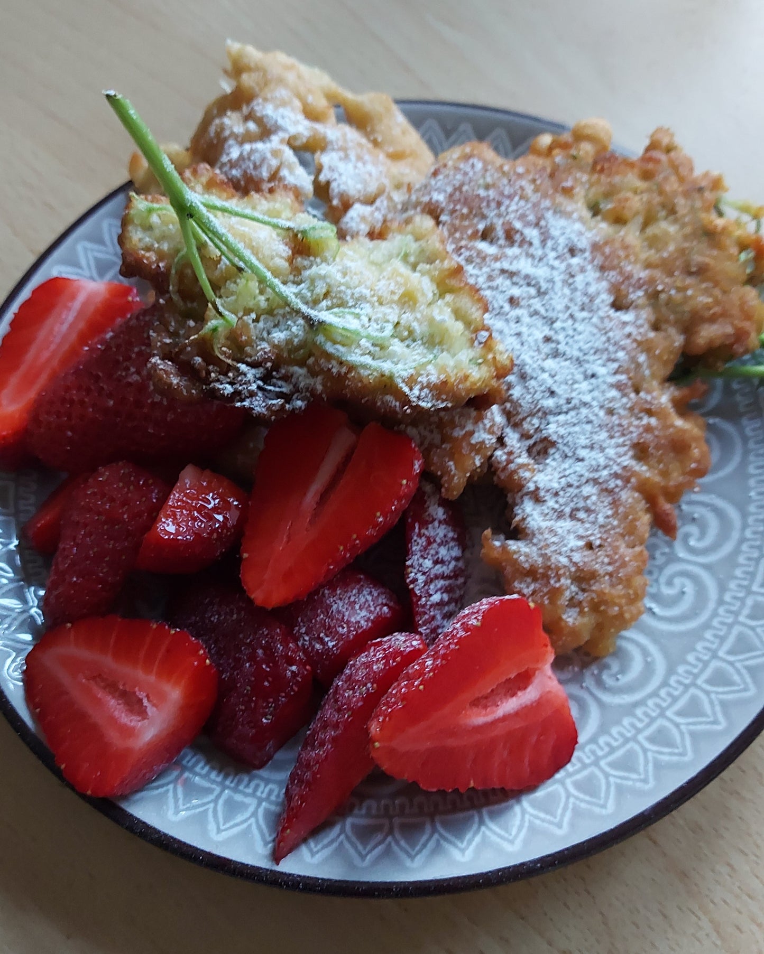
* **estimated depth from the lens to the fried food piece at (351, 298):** 0.228 meters
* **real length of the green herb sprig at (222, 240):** 0.072 meters
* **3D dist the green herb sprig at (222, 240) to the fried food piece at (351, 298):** 0.030 meters
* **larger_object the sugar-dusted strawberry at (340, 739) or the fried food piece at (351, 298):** the fried food piece
